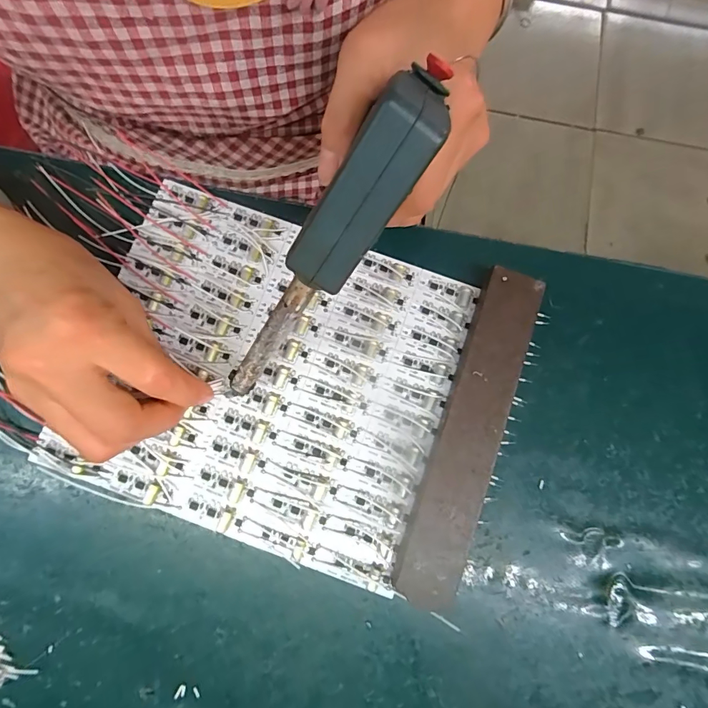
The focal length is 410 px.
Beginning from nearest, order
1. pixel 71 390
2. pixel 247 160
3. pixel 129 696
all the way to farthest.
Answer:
pixel 71 390
pixel 129 696
pixel 247 160

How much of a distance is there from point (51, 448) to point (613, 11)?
1.897 m

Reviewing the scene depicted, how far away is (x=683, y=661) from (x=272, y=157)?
1.356 feet

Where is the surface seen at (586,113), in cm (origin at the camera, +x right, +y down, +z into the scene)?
(67.5, -69.8, 119.8)

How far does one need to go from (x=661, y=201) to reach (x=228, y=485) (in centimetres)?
123.6

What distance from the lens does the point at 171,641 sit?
0.232 metres

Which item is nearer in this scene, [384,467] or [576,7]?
[384,467]

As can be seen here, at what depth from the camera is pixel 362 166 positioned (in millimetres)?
153

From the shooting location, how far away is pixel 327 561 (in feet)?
0.785

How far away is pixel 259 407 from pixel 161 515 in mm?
85

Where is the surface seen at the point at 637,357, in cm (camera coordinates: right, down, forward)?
(18.3, 0.2, 26.7)

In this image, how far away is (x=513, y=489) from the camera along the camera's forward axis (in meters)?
0.249

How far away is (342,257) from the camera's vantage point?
17.3 centimetres

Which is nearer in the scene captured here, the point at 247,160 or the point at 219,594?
the point at 219,594

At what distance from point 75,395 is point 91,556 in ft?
0.390

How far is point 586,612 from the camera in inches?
9.24

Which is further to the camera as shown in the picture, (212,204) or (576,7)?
(576,7)

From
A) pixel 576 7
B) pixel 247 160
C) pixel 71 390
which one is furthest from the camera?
pixel 576 7

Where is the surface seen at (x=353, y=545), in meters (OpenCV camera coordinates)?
(0.000, 0.111, 0.241)

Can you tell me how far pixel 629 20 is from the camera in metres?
1.357

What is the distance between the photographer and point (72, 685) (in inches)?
9.03

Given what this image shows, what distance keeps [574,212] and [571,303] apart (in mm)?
1033

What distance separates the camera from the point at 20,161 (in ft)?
0.918
